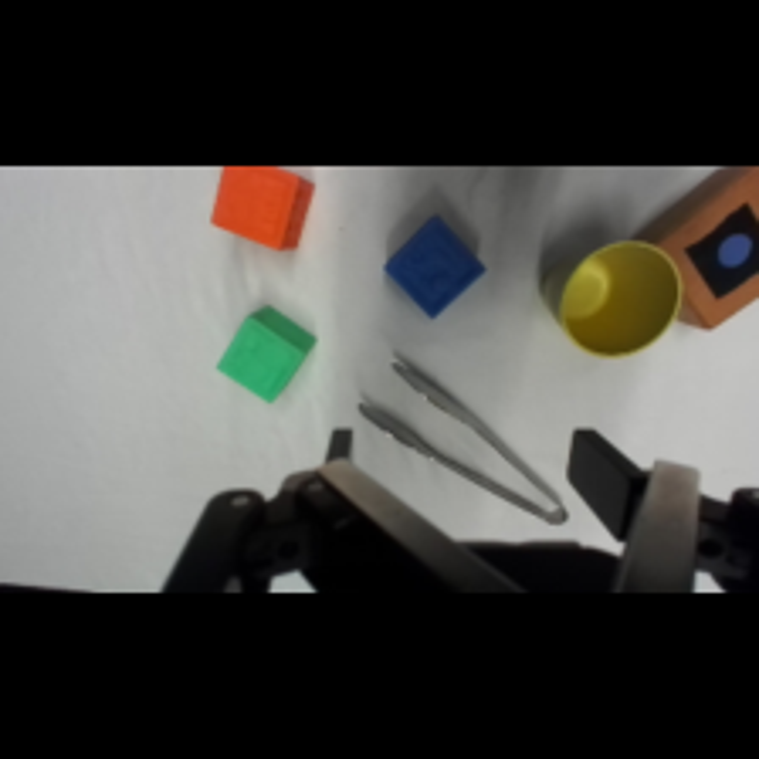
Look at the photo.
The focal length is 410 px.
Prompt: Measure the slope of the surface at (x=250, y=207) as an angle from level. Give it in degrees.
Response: Around 1 degree.

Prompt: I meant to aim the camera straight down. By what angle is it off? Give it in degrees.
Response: Around 18 degrees.

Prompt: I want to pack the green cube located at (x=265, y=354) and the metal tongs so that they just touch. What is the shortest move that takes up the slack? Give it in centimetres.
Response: Around 7 cm.

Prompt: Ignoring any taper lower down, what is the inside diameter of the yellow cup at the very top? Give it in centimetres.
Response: Around 7 cm.

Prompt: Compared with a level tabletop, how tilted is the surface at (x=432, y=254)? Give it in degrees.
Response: Around 4 degrees.

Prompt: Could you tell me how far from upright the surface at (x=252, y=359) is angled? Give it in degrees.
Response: Around 89 degrees.

